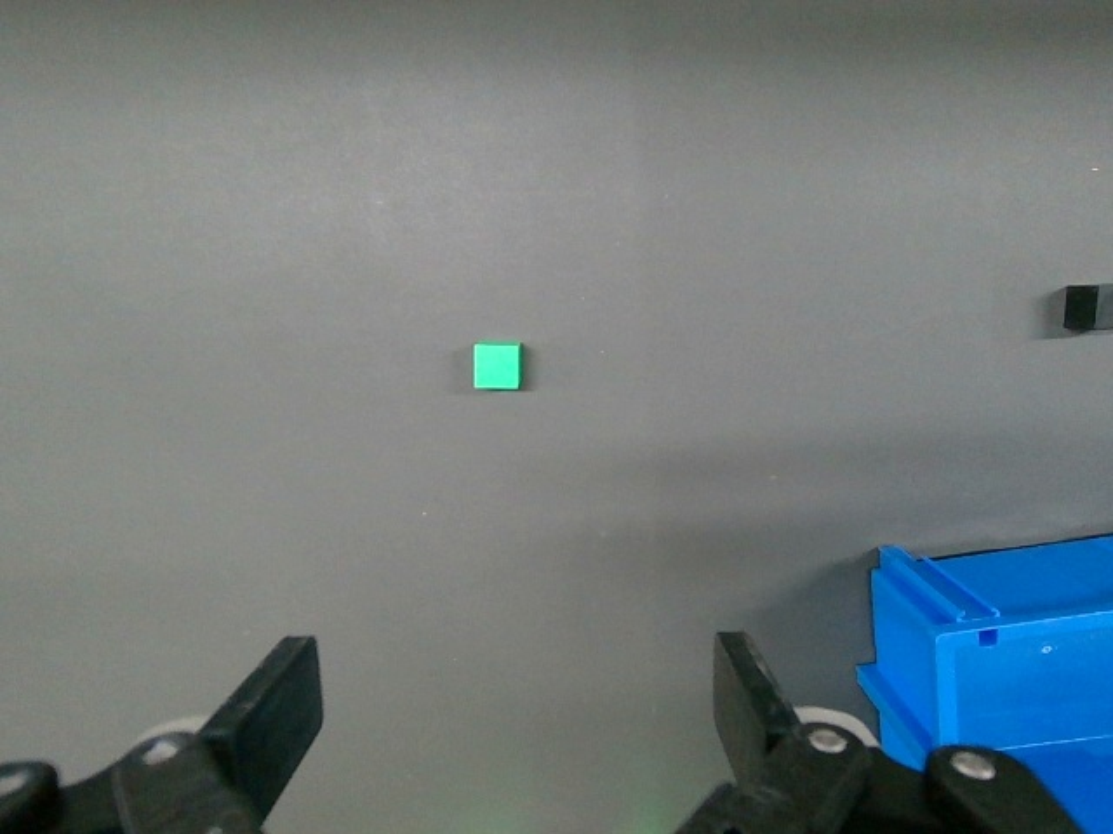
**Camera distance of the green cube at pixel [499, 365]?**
I'd say 54.8 centimeters.

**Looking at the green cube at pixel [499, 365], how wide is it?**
Close to 4.3 centimeters.

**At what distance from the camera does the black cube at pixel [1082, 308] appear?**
It's about 54.0 centimeters away.

